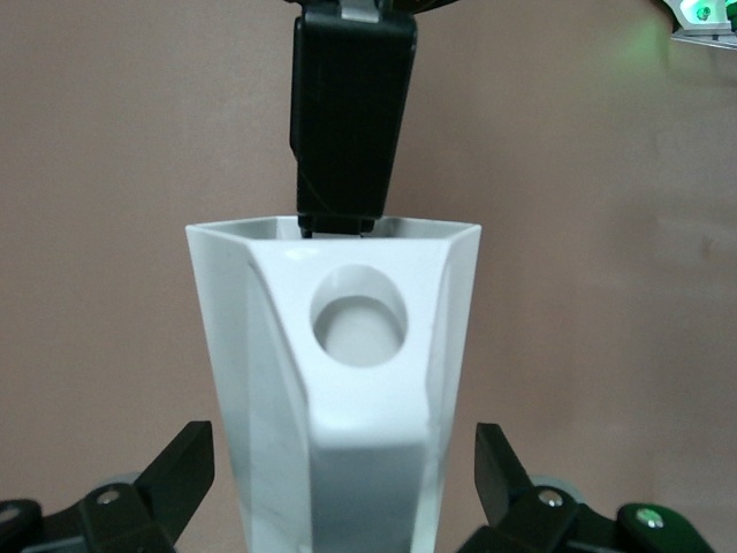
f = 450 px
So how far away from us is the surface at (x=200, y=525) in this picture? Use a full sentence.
Relative to the camera, the surface at (x=200, y=525) sits at a depth of 450 millimetres.

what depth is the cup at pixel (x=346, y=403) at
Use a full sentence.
From the viewpoint of this photo, the cup at pixel (x=346, y=403) is 116 millimetres away.

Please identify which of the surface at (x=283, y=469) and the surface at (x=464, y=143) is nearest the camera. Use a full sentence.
Between the surface at (x=283, y=469) and the surface at (x=464, y=143), the one that comes first in depth is the surface at (x=283, y=469).

